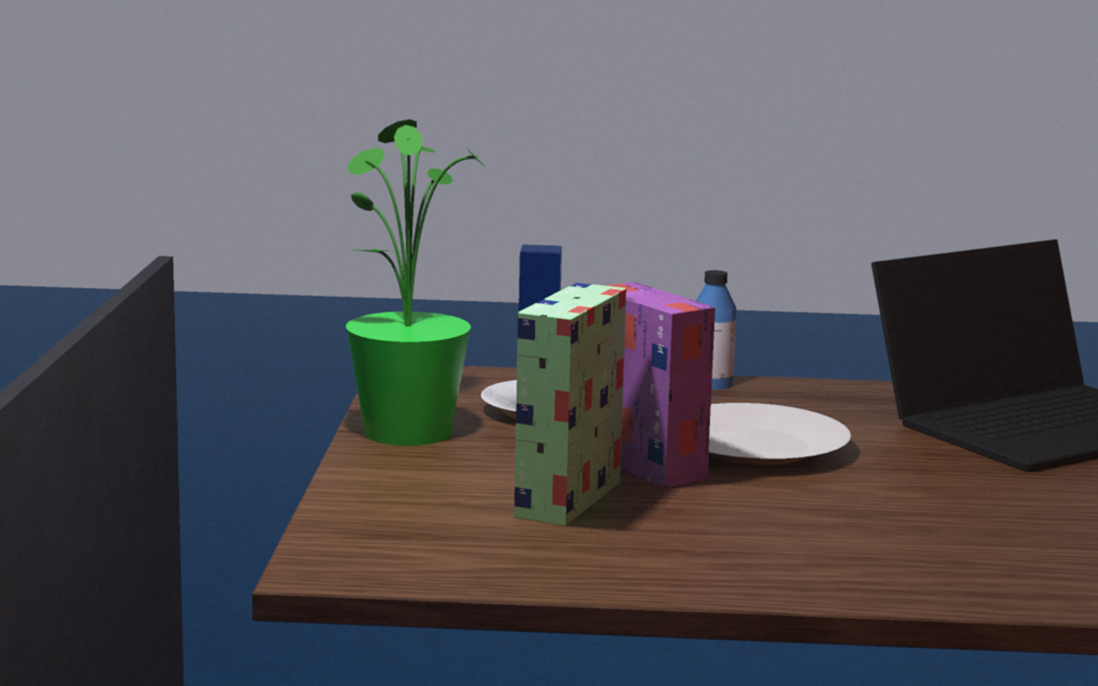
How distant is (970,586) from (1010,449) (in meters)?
0.436

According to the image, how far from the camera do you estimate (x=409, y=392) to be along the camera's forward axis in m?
2.300

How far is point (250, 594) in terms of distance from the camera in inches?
171.53

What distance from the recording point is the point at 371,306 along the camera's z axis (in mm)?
7011

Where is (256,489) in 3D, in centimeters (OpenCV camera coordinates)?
(-74.5, 37.3, 505.1)

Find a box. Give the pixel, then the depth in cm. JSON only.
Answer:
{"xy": [666, 386], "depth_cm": 217.0}

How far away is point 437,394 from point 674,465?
304mm

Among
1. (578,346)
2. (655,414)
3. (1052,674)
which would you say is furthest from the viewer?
(1052,674)

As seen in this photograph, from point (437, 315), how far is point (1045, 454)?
738mm

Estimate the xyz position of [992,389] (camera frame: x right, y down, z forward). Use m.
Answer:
(0.568, 0.060, 2.533)

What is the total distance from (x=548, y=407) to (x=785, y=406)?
1.615 ft

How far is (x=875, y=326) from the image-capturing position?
690.1cm

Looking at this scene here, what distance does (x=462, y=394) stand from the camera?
2.548m

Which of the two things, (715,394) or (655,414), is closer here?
(655,414)

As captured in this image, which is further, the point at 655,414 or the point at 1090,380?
the point at 1090,380

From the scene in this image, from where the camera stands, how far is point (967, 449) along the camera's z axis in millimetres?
2363

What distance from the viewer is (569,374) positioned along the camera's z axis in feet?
6.659

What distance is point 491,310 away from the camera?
6.990 metres
